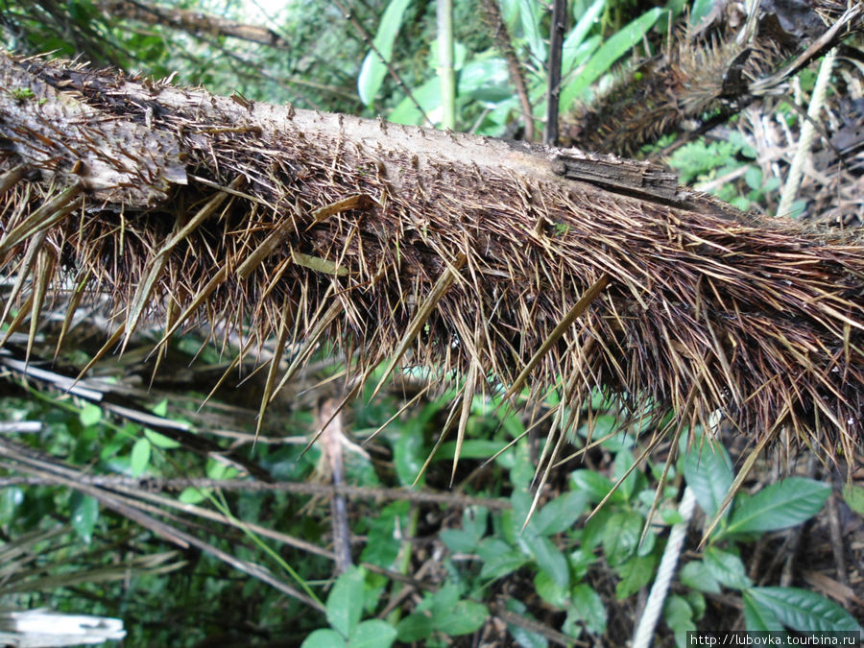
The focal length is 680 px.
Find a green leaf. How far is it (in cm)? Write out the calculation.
Position in the image: (779, 506)
Edges: (722, 532), (830, 487)
Size in the image = sqrt((830 - 722)**2 + (532 - 487)**2) = 117 px
True size ~ 12.8 cm
Depth = focal length * true size / size in the image = 680 * 12.8 / 117 = 74.4 cm
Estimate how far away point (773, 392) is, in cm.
44.0
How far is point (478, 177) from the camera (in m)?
0.515
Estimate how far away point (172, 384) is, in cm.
99.9
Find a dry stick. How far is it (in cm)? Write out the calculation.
Position in the image: (337, 477)
Edges: (327, 398), (345, 571)
Size in the image = sqrt((345 - 327)**2 + (571 - 398)**2) = 174 px
True size ~ 27.3 cm
Depth = focal length * true size / size in the image = 680 * 27.3 / 174 = 106.7 cm
